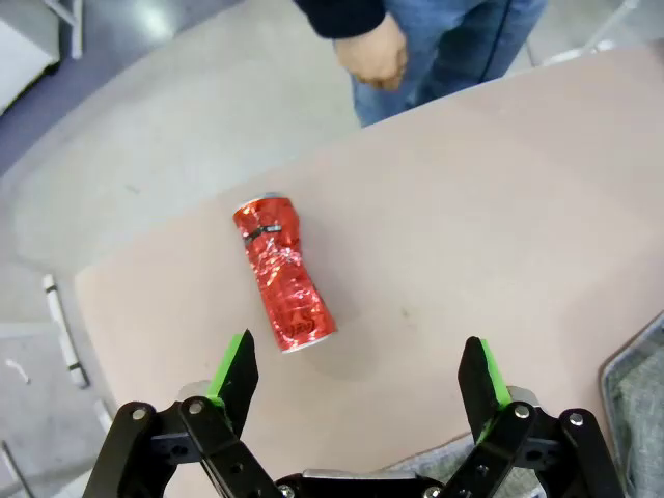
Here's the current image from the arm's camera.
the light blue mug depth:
can't see any light blue mug
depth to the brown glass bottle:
not found
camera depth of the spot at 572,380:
0.290 metres
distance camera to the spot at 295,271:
0.279 metres
